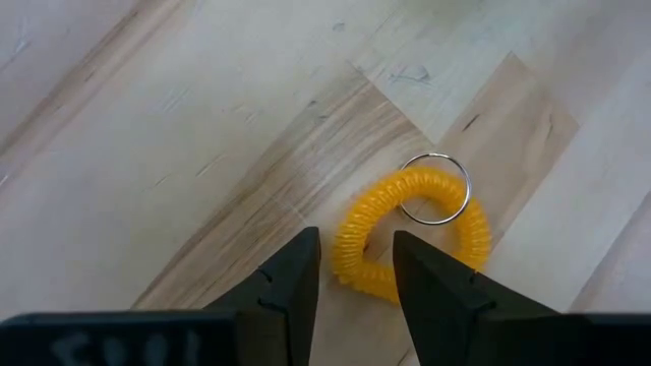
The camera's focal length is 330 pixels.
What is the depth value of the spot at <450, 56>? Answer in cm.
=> Roughly 9.9 cm.
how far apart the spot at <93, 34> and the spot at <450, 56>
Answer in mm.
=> Roughly 98 mm.
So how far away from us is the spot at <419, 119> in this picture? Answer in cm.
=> Roughly 9.8 cm.
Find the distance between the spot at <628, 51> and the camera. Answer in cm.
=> Roughly 10.8 cm.
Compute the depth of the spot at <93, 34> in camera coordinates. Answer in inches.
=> Roughly 3.3 in.
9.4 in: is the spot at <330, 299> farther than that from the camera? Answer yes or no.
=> No.
